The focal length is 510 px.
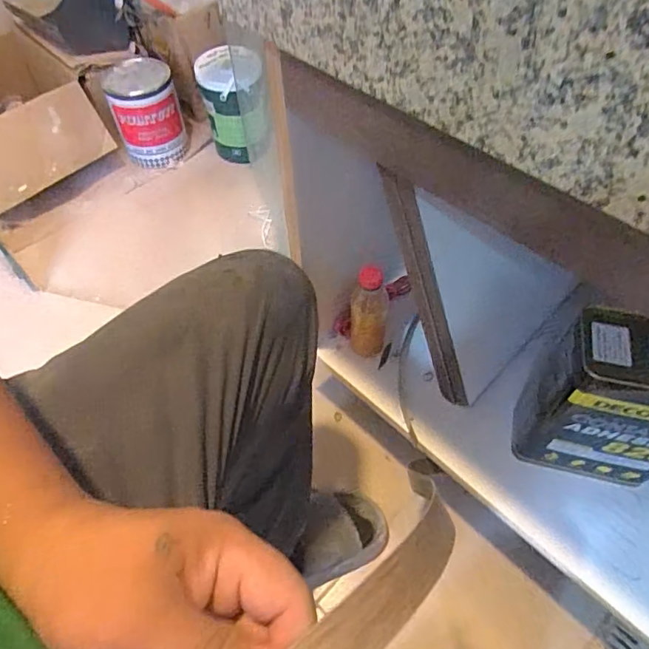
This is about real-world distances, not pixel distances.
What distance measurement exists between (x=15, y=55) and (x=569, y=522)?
1.603m

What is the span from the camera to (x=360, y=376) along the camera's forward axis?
741mm

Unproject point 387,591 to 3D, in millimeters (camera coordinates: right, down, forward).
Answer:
(28, 120, 229)

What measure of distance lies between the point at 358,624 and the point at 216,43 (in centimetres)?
125.1

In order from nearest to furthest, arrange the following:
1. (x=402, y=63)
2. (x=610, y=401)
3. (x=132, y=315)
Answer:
(x=402, y=63)
(x=132, y=315)
(x=610, y=401)

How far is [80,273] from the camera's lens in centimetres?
121.1

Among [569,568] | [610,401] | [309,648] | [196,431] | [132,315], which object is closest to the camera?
[309,648]

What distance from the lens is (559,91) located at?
23.6 centimetres

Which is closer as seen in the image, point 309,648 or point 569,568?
point 309,648

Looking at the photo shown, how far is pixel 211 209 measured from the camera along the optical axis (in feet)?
4.216

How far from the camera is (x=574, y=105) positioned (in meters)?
0.235

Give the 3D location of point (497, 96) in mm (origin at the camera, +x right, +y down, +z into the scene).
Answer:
(88, -116, 259)

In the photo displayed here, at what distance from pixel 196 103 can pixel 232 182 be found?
0.773 ft

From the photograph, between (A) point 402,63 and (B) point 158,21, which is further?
(B) point 158,21

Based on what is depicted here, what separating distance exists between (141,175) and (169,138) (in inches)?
4.51

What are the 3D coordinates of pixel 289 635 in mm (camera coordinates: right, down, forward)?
(-14, 126, 206)

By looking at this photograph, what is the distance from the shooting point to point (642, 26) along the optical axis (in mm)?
197

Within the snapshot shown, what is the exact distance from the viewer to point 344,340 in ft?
2.558

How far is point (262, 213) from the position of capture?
3.908 ft

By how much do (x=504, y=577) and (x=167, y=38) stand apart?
131.8 cm

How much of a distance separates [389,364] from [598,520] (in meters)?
0.332

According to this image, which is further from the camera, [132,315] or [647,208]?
[132,315]

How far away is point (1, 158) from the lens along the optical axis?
112.2cm
